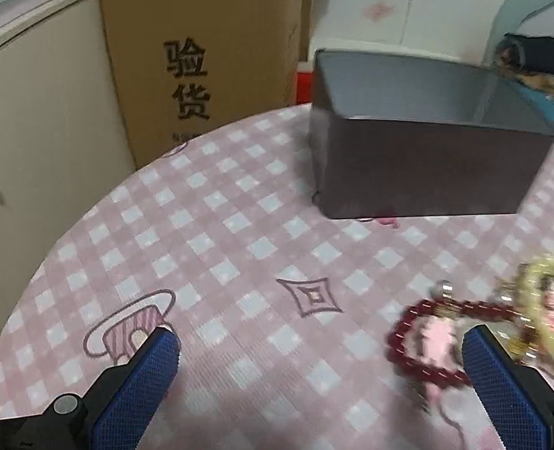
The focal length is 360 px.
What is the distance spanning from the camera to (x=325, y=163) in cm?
18.8

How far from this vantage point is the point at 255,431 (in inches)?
5.12

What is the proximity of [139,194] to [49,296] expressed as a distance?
0.294 ft

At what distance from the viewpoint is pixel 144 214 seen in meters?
0.214

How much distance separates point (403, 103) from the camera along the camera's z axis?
17.7 cm

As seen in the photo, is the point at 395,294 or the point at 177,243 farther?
the point at 177,243

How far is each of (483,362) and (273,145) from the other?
0.208m

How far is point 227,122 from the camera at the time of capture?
2.917 ft

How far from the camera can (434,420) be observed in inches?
5.01

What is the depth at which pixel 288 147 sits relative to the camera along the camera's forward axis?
0.257m

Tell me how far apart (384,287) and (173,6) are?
0.766 m

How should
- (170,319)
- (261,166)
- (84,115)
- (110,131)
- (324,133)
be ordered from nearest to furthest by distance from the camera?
(170,319) → (324,133) → (261,166) → (84,115) → (110,131)

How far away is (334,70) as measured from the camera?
202 millimetres

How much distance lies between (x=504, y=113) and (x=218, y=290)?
0.205 meters

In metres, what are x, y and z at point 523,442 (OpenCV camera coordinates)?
(0.056, 0.052, 0.058)

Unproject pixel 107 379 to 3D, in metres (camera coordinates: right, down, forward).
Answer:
(-0.046, 0.040, 0.081)
